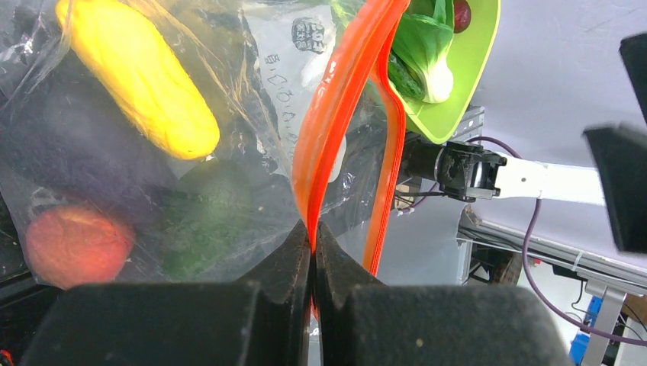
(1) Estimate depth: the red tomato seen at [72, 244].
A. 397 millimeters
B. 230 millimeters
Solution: B
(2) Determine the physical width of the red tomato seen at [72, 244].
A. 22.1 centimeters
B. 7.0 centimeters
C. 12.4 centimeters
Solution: B
